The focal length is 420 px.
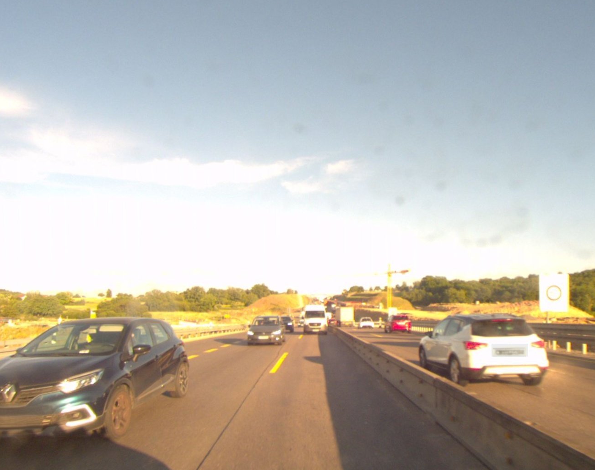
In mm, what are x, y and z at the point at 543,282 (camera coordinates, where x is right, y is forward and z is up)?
(10879, 18078, -2089)

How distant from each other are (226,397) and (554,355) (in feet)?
19.6

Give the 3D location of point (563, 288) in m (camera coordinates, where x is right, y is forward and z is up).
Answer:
(11.73, 17.98, -2.35)

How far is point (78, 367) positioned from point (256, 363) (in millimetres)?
9090

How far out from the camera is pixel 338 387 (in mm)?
9355

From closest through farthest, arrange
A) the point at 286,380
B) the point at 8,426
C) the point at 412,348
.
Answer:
the point at 8,426 < the point at 286,380 < the point at 412,348

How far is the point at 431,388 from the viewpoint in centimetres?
583

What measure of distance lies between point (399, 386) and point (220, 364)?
25.2ft

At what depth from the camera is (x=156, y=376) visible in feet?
21.1

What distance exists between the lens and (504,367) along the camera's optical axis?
6.18 meters

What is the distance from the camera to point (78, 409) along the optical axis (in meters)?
4.51

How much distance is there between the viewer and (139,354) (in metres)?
6.37

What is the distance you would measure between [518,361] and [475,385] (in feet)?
3.86

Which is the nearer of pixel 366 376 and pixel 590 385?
pixel 590 385

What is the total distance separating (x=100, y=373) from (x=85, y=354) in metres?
2.04

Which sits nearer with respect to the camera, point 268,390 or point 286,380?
point 268,390

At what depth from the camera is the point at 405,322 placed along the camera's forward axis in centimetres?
3206

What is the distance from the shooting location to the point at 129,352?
5.85 m

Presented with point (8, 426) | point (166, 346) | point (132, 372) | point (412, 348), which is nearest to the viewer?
point (8, 426)

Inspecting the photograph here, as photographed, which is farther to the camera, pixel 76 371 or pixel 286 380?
pixel 286 380

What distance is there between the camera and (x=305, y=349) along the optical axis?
1928cm

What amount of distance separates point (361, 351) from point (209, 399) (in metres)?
7.73

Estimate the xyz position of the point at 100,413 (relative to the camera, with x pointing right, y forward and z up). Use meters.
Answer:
(-2.33, 4.66, -2.09)
